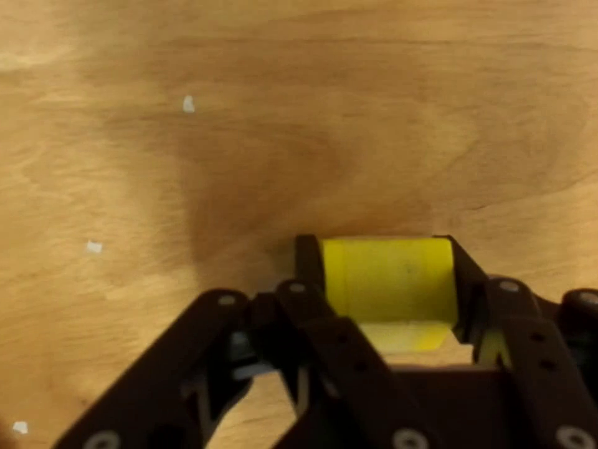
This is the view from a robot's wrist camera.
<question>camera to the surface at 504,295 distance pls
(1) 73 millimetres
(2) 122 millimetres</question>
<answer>2</answer>
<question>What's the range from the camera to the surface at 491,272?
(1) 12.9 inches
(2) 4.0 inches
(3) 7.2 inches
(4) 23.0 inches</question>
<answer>3</answer>
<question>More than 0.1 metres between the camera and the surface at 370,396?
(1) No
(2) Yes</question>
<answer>1</answer>
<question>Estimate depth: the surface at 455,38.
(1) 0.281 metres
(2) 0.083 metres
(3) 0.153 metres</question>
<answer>3</answer>
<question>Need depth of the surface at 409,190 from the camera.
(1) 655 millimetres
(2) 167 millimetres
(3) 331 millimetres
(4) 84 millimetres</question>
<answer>2</answer>
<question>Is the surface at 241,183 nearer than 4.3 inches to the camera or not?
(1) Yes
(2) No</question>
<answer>2</answer>
